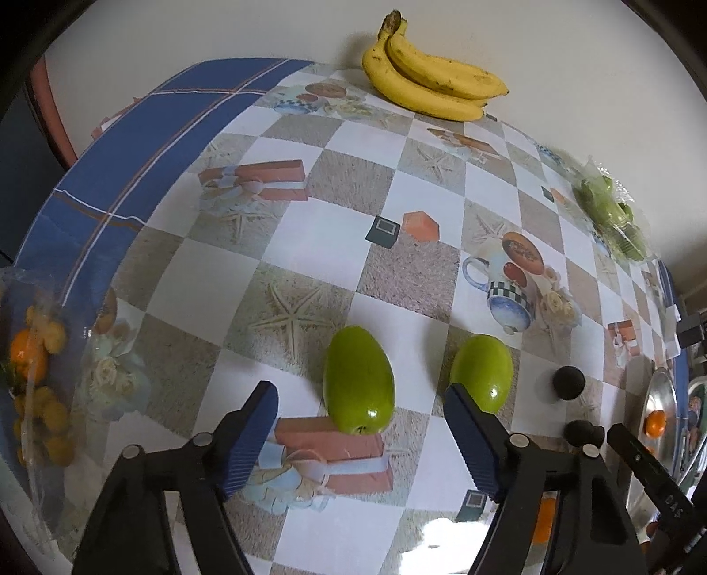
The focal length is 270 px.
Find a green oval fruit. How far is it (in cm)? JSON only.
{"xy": [359, 386], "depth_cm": 12.2}
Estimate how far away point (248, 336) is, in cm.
15.3
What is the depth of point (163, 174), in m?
0.182
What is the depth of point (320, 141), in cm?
21.6
